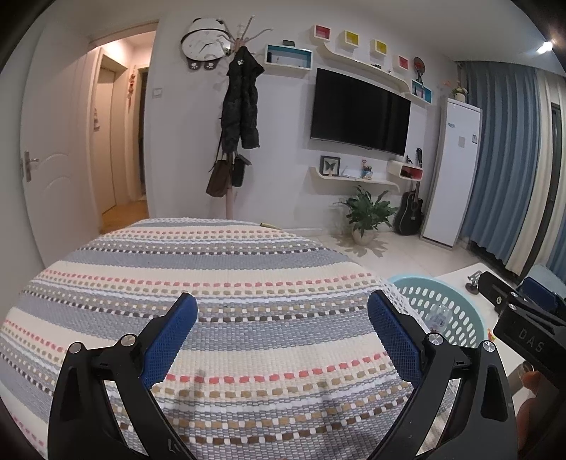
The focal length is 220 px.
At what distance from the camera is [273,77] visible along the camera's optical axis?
137.9 cm

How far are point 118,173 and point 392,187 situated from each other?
141.69 inches

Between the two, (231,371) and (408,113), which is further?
(408,113)

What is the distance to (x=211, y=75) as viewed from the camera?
125.8 cm

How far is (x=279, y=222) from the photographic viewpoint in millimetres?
1941

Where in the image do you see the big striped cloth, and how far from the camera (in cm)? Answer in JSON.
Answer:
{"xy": [212, 276], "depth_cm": 26.8}

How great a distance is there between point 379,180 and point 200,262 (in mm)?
1994

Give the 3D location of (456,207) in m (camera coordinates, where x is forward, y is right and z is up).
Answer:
(1.830, 1.926, 0.289)

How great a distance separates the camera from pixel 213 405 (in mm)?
124

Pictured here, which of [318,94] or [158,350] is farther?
[318,94]

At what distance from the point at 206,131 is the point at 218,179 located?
477 millimetres

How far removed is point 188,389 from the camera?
13.2 centimetres

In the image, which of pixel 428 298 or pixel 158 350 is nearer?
pixel 158 350

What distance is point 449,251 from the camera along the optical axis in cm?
195.4

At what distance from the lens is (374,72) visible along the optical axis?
1.457 meters

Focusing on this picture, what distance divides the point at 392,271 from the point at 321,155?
1137mm

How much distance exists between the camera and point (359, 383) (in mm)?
154

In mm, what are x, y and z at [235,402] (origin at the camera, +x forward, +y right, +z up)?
(131, -38, -133)
